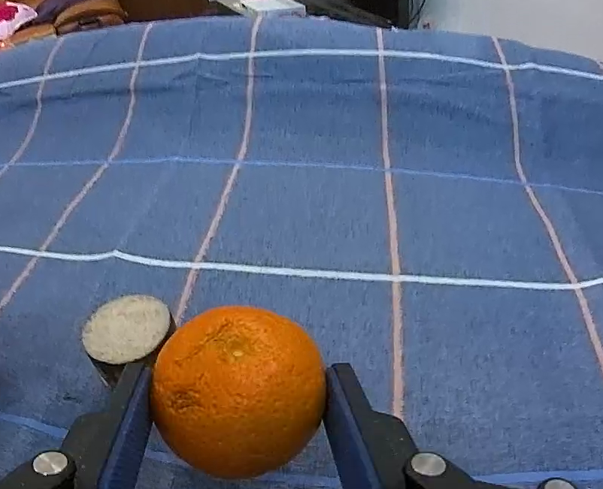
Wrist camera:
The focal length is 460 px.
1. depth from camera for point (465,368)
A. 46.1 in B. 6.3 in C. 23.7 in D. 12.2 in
B. 6.3 in
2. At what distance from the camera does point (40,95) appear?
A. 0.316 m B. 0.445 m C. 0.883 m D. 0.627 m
A. 0.316 m
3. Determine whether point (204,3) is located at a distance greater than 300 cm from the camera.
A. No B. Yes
B. Yes
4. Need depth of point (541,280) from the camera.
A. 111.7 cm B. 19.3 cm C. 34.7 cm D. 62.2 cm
B. 19.3 cm
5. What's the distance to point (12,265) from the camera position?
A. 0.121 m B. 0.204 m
B. 0.204 m
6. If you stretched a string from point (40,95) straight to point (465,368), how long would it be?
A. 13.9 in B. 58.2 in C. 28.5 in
A. 13.9 in
